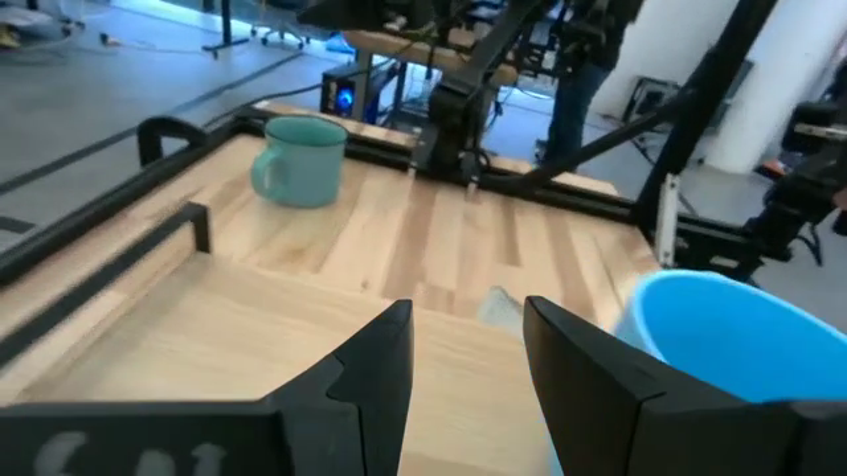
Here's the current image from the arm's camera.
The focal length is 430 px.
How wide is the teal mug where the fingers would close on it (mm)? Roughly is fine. 101 millimeters
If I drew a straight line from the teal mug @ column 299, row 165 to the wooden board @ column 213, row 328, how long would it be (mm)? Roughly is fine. 372 millimeters
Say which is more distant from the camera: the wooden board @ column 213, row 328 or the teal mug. The teal mug
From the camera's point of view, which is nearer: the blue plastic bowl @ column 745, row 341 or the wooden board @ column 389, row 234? The blue plastic bowl
